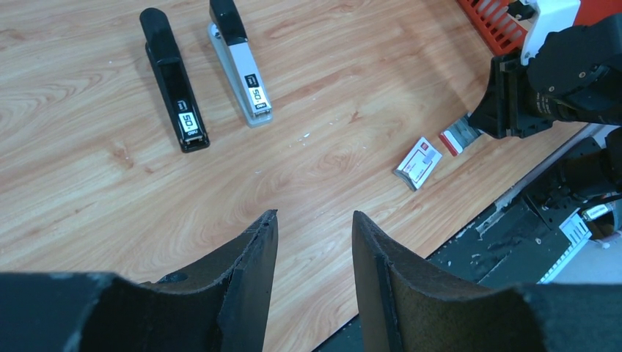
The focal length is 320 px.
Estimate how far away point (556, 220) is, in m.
0.460
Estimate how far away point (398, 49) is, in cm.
48.3
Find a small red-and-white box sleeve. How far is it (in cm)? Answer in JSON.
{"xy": [417, 163], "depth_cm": 42.2}
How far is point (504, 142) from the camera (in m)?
0.489
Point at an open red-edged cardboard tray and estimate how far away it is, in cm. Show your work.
Position in the image: (458, 136)
Edges: (451, 125), (468, 145)
Span in pixels = √((468 - 451)² + (145 - 125)²) = 26 px
Real span ≈ 3.9 cm
Distance = focal length × real span / span in pixels = 320 × 3.9 / 26 = 48.0 cm
